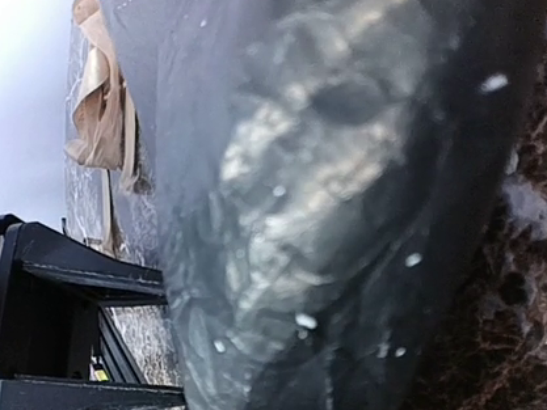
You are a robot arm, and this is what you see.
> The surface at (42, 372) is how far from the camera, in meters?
around 0.171 m
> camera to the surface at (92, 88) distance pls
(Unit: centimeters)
around 32.5 cm
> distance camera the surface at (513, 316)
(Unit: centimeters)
around 6.9 cm
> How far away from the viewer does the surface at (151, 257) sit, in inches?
around 9.7 in
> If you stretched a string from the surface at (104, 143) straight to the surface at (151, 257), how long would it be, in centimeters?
around 9.6 cm
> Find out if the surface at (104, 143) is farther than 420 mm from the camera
nope
